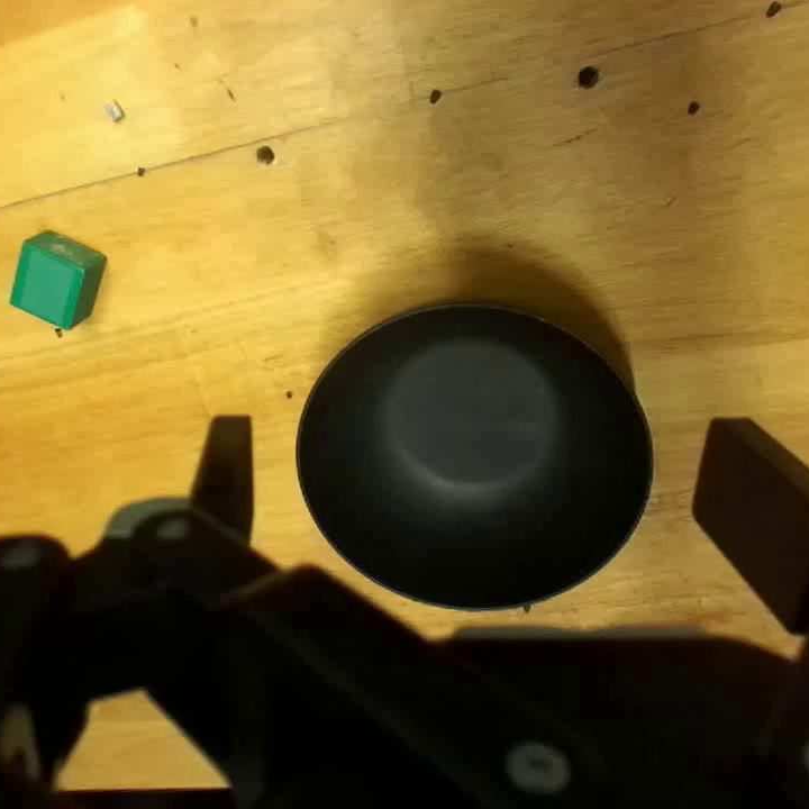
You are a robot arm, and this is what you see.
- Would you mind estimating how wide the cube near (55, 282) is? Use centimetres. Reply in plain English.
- Measured across, the cube near (55, 282) comes to 4 cm.
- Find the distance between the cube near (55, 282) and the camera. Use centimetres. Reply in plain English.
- Along the camera's viewing axis, the cube near (55, 282) is 43 cm out.
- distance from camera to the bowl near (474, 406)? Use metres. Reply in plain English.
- From where the picture was taken, the bowl near (474, 406) is about 0.43 m away.
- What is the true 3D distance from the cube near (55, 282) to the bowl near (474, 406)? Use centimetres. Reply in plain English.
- The straight-line distance between the cube near (55, 282) and the bowl near (474, 406) is 23 cm.
